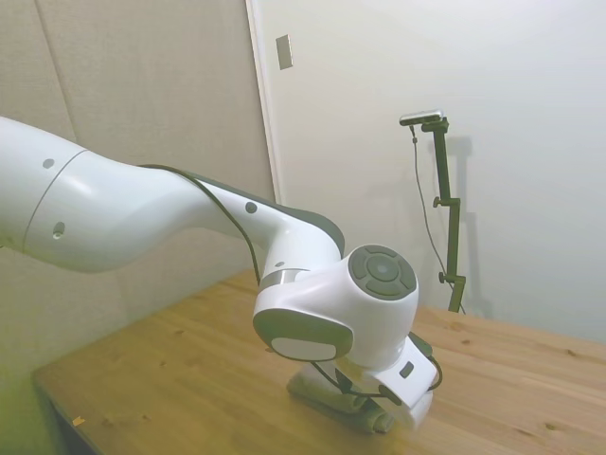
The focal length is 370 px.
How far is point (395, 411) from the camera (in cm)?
49.2
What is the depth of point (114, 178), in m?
0.331
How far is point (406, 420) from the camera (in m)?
0.481
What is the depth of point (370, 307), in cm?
35.6
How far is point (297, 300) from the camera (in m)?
0.379
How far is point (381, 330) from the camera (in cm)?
37.5
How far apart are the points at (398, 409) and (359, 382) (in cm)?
6.3
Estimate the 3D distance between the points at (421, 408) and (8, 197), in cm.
47.4
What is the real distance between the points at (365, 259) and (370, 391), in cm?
24.5
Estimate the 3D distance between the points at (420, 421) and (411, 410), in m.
0.037
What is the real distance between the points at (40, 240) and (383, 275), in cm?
30.0
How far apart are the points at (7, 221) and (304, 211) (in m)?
0.293
